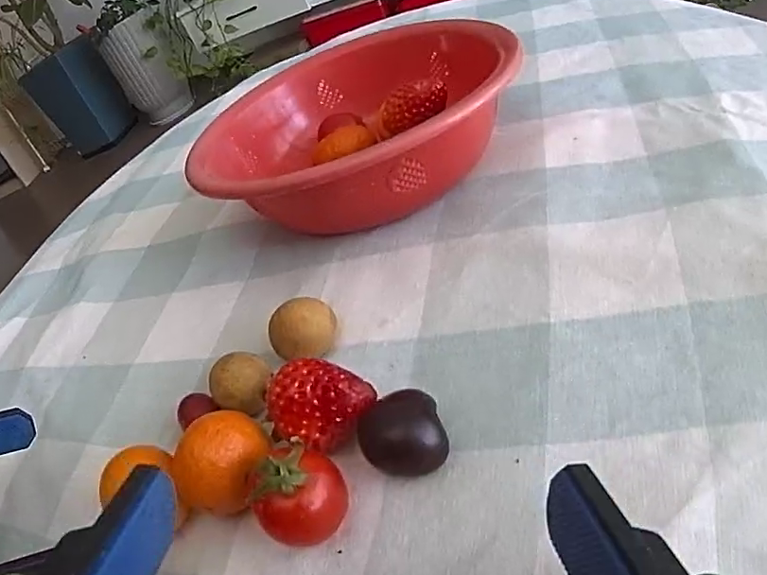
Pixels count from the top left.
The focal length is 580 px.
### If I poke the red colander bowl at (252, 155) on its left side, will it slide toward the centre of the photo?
Yes

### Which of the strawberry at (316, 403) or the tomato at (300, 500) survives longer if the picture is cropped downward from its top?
The tomato

